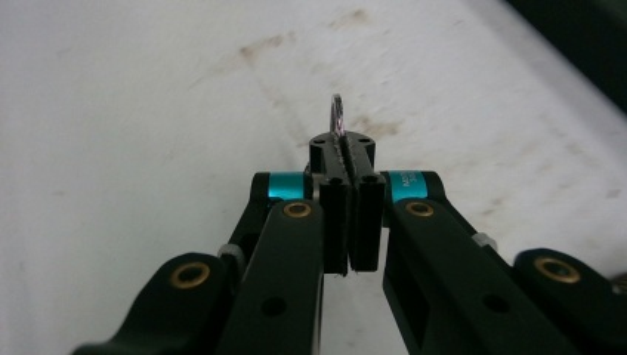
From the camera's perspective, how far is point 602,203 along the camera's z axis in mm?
143

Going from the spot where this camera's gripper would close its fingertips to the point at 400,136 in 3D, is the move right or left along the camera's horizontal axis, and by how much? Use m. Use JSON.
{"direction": "right", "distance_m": 0.032}

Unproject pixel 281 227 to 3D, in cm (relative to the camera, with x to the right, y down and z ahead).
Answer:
(-0.7, 1.1, 6.9)

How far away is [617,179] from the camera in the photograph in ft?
0.490

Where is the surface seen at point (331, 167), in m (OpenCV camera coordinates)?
(0.005, -0.003, 0.092)

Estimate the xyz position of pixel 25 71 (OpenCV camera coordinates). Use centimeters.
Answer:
(-13.2, -4.9, 14.7)

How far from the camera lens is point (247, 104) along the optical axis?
150 millimetres

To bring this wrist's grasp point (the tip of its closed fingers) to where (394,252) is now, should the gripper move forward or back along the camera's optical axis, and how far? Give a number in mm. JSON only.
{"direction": "back", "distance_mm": 34}

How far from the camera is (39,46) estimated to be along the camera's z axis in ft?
0.505

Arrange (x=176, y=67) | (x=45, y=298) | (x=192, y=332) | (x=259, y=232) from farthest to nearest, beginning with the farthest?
(x=176, y=67) → (x=45, y=298) → (x=259, y=232) → (x=192, y=332)

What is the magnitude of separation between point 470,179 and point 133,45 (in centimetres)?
17.4

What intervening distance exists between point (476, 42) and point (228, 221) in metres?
0.166

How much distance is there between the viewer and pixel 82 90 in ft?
0.478

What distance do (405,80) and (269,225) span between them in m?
0.126

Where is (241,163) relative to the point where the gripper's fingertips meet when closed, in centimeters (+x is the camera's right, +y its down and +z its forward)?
(-3.9, -1.2, 2.5)

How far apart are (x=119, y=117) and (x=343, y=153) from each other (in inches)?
4.14

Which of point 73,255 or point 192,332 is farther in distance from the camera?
point 73,255

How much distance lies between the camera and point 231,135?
14.3 cm

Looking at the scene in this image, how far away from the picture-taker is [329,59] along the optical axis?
166 mm

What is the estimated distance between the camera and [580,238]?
13.5 cm

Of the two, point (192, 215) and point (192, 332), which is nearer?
point (192, 332)

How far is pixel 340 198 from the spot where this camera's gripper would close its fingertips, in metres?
0.028

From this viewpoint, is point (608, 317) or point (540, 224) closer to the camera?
point (608, 317)

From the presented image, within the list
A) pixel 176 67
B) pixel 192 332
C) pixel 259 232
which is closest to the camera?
pixel 192 332

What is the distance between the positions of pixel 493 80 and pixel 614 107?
0.212 feet

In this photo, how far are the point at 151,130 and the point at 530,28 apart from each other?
21.6 centimetres

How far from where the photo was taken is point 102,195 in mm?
126
